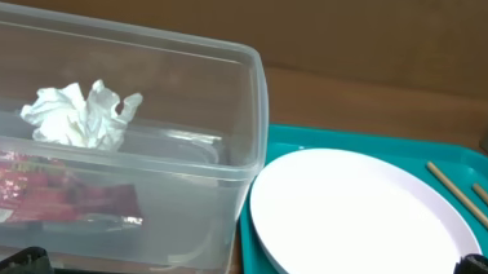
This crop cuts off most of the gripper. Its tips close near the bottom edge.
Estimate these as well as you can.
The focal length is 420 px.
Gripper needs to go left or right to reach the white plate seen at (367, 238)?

right

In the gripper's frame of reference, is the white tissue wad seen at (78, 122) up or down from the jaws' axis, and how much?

down by 7.2 centimetres

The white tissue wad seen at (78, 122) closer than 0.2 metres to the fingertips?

no

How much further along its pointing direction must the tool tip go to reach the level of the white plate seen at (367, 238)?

19.3 centimetres

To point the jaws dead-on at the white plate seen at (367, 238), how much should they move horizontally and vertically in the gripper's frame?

right by 9.0 centimetres and down by 16.1 centimetres

